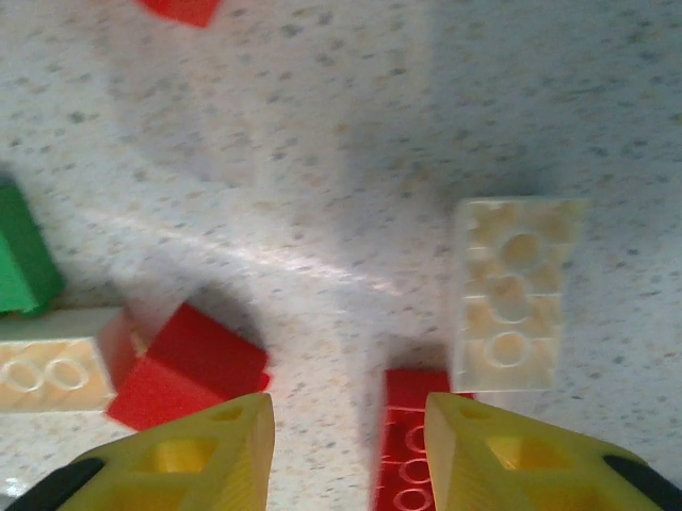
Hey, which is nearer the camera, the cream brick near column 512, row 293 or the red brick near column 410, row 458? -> The cream brick
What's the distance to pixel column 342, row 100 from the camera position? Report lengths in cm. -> Around 12.2 centimetres
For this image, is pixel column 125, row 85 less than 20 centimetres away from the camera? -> Yes
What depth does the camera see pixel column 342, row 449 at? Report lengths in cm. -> Around 17.8 centimetres
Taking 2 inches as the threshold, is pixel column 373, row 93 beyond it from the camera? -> Yes
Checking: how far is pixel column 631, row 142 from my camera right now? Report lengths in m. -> Around 0.123 metres
